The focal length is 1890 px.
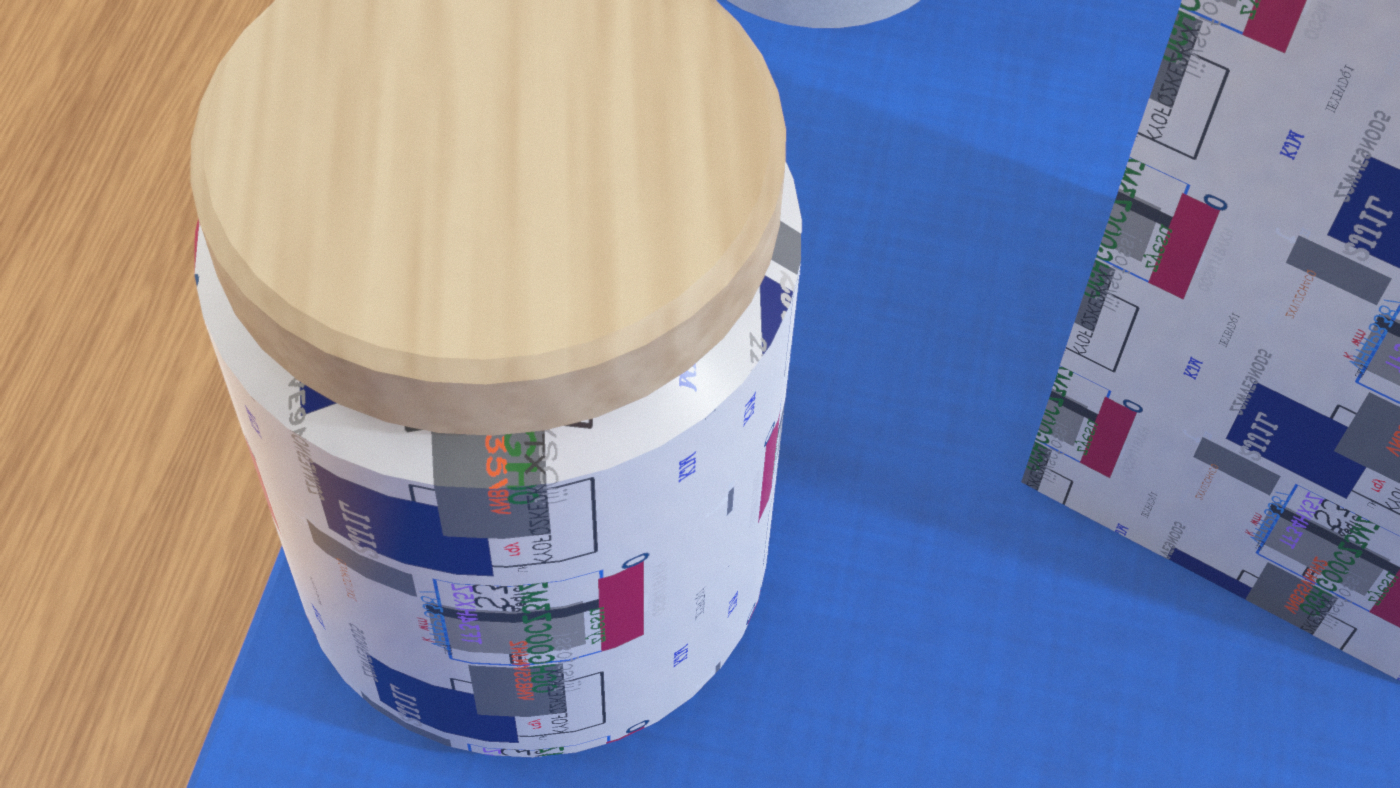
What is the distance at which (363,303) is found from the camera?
0.702 ft

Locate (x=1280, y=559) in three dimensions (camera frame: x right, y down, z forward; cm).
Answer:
(9.4, 2.7, 30.6)

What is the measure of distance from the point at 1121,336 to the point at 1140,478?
0.113ft

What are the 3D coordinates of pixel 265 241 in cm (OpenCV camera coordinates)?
(-5.0, -1.8, 21.9)

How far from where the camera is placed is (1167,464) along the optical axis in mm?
303

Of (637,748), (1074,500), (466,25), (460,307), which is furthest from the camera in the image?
(1074,500)

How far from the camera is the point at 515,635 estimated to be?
0.259 meters

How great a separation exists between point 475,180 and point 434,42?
0.075ft

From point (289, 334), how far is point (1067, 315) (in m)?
0.179

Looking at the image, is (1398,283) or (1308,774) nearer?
(1398,283)

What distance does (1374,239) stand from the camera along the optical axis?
243mm

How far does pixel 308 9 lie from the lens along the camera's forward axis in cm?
23.8

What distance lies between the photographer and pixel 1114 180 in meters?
0.369

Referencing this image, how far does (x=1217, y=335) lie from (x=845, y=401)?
0.083m

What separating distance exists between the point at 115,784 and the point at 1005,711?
853mm

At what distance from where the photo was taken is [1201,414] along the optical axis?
0.948 ft

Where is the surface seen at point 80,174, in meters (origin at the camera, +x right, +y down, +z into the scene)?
(-0.422, -0.150, 1.288)

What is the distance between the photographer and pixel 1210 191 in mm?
253

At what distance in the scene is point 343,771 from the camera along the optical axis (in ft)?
0.985

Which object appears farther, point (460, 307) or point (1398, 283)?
point (1398, 283)

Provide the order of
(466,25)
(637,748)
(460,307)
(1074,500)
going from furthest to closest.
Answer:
1. (1074,500)
2. (637,748)
3. (466,25)
4. (460,307)
